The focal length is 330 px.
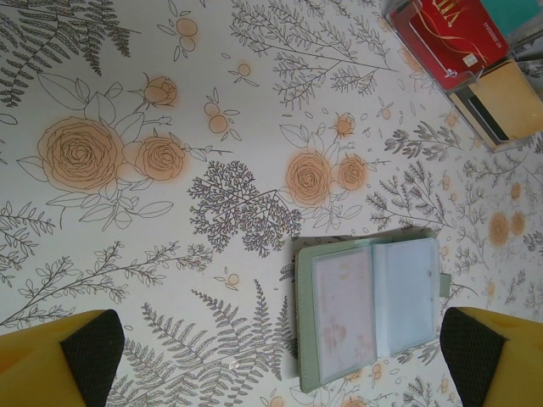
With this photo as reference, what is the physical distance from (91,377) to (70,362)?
10 mm

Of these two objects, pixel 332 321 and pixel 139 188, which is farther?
pixel 332 321

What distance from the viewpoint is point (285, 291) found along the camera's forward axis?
0.784 ft

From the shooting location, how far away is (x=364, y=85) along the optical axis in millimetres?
271

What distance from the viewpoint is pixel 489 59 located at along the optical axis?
11.26 inches

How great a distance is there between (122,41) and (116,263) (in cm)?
12.6

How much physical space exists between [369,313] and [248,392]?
4.33 inches

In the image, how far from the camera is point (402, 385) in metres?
0.298

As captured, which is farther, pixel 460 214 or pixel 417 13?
pixel 460 214

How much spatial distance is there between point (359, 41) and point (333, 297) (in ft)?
0.672

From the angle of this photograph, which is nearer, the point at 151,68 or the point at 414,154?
the point at 151,68

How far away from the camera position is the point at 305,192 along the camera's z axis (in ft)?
0.805

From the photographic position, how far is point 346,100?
0.263 meters

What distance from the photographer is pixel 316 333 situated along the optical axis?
0.794ft

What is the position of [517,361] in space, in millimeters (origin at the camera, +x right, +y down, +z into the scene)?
(48, 31, 65)

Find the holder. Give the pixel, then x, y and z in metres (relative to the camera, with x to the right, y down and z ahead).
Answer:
[369,305], at (0.076, 0.082, 0.264)

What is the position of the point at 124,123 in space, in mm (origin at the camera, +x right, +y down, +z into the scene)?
(-86, -46, 187)

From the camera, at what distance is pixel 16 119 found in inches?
6.46
